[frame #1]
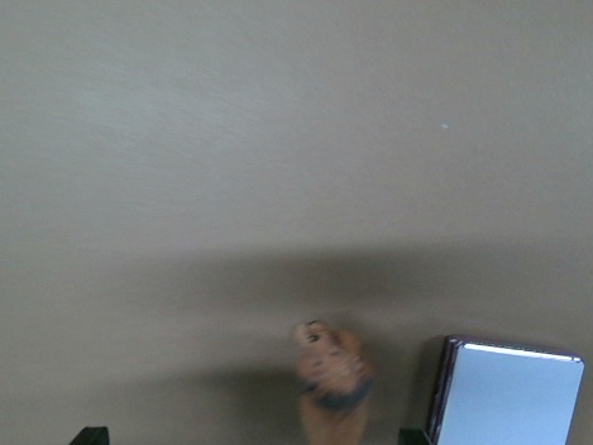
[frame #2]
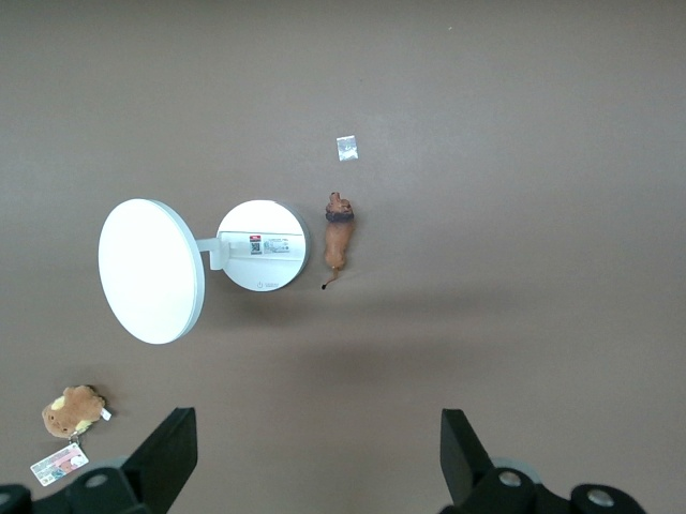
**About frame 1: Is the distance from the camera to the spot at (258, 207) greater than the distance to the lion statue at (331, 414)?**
yep

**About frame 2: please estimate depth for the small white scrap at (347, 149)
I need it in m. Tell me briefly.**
Depth: 0.538 m.

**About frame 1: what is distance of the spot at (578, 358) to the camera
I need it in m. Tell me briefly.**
It's about 0.268 m away.

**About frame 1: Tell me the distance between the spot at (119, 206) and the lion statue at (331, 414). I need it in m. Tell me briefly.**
Roughly 0.149 m in a straight line.

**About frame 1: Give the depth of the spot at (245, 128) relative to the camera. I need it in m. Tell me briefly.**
Estimated at 0.257 m.

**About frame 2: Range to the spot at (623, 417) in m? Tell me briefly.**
Roughly 0.553 m.

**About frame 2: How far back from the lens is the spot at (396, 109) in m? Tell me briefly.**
Depth: 0.528 m.

